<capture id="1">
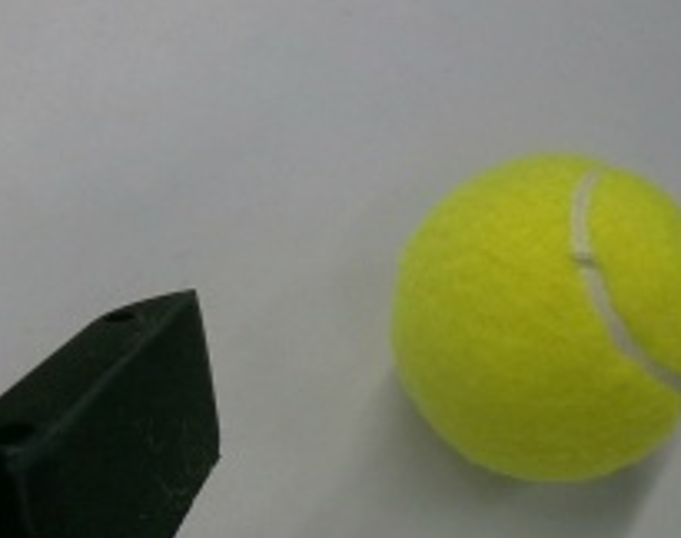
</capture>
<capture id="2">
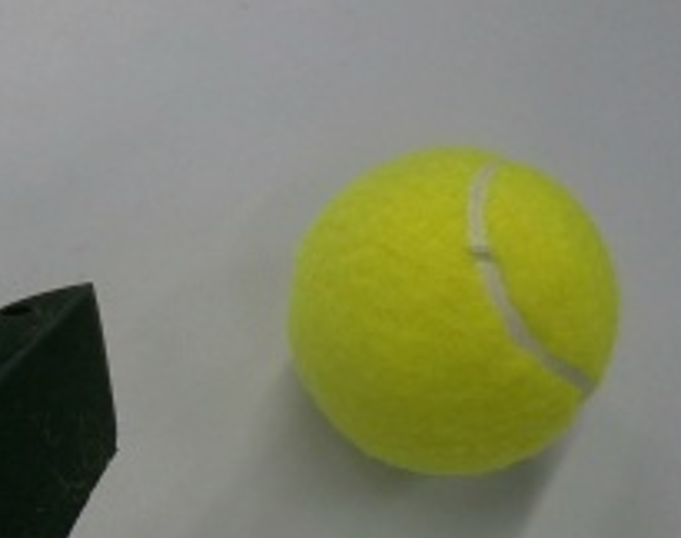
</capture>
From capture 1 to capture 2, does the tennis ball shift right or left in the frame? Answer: Left.
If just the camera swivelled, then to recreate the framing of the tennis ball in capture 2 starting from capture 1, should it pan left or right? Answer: Right.
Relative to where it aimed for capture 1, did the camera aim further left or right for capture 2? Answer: Right.
